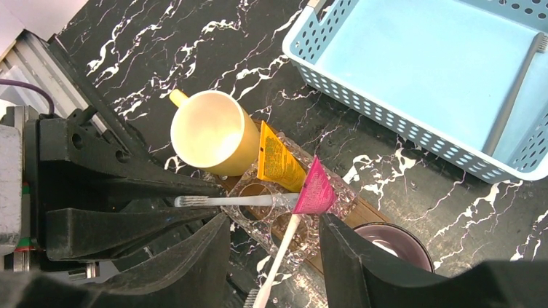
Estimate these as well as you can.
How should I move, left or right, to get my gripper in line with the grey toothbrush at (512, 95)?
Right.
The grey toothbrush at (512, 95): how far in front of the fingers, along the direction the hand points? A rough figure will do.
0.22m.
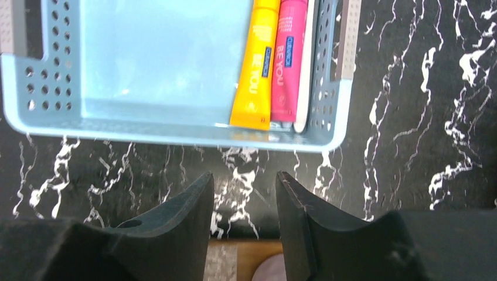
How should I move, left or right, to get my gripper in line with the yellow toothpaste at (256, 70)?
Right.
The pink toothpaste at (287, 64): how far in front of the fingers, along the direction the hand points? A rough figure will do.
0.15m.
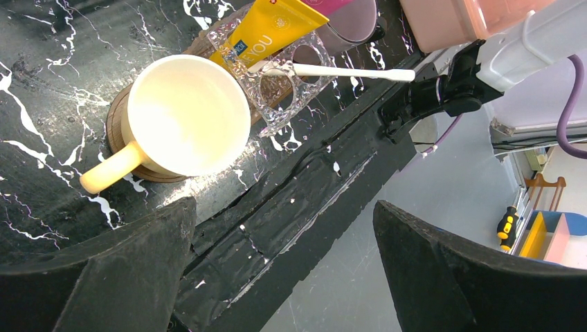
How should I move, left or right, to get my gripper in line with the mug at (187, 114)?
Left.
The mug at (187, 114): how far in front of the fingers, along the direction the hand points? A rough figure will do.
0.08m.
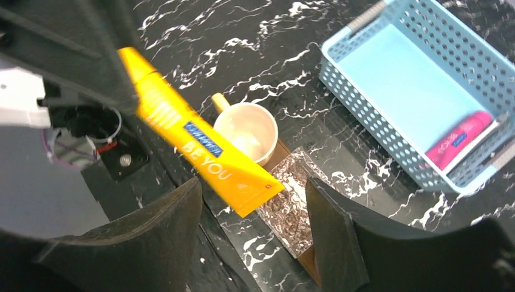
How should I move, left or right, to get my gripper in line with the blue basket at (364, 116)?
Right.
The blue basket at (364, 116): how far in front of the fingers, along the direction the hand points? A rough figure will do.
0.23m.
